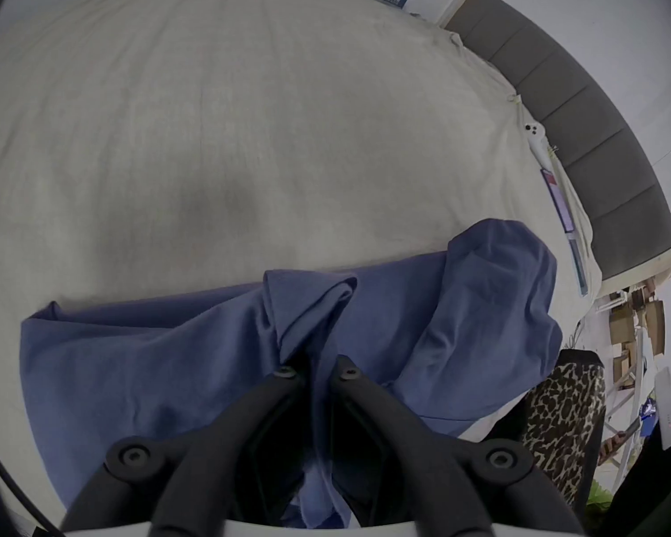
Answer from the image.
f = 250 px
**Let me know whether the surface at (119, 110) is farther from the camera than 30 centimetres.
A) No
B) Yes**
A

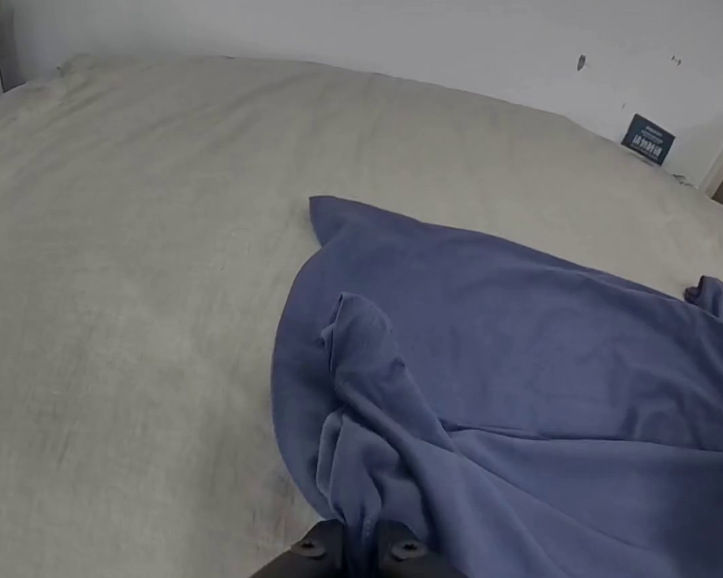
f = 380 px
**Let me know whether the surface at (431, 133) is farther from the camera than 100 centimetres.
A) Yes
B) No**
B

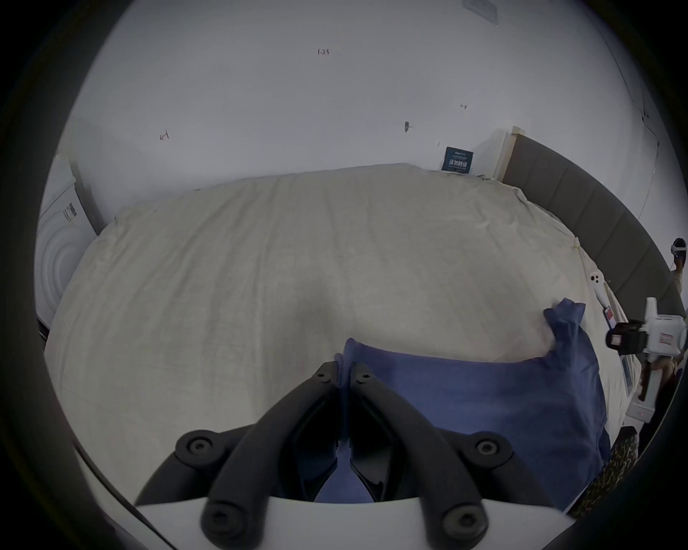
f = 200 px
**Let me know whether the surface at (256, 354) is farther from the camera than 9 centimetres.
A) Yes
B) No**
A

